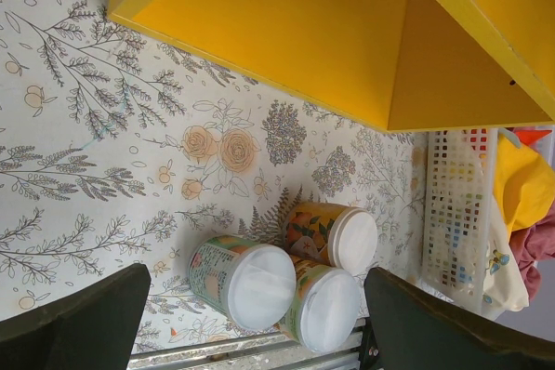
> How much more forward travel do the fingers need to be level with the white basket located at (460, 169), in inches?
11.5 inches
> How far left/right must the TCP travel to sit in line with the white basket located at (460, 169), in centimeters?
27.6 centimeters right
